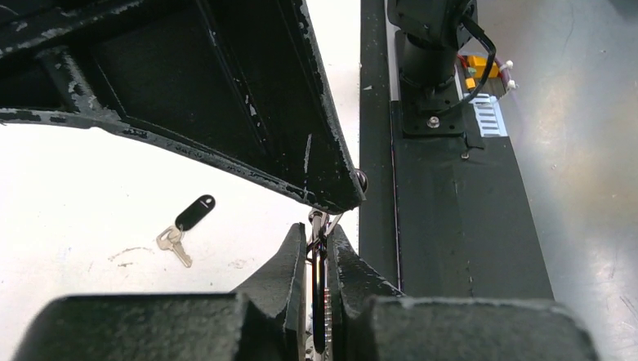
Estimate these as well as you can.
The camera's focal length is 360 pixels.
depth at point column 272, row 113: 110 millimeters
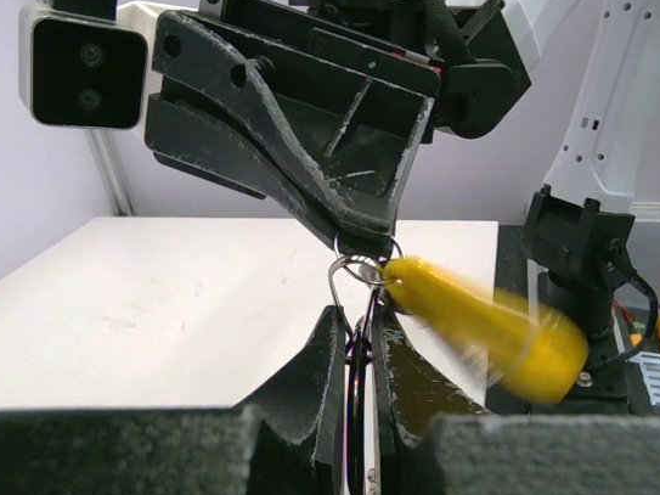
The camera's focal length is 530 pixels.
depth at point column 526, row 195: 773 millimeters
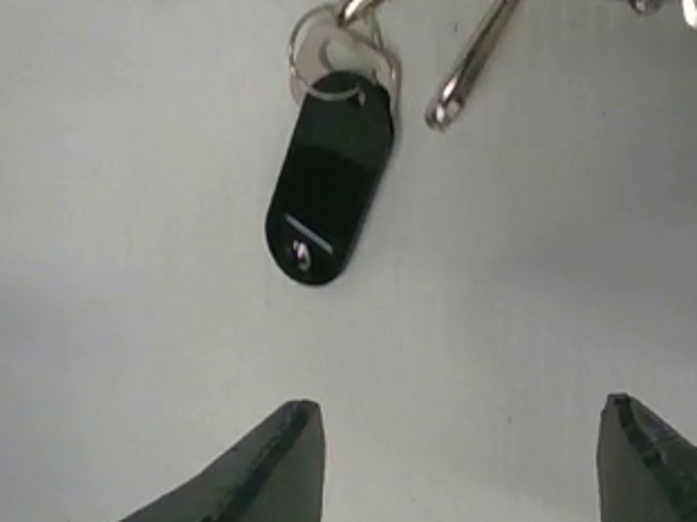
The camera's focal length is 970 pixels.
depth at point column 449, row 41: 181 millimeters
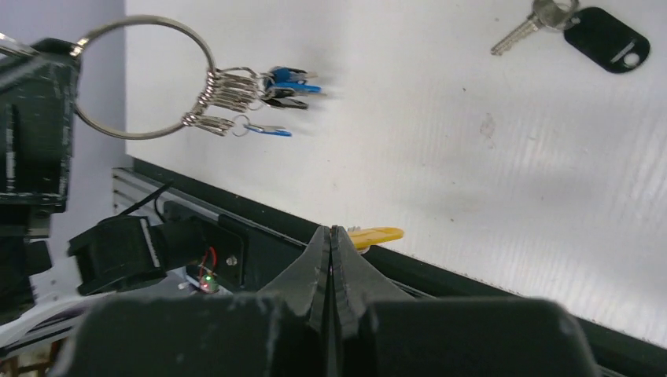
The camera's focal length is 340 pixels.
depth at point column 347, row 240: 121 millimeters
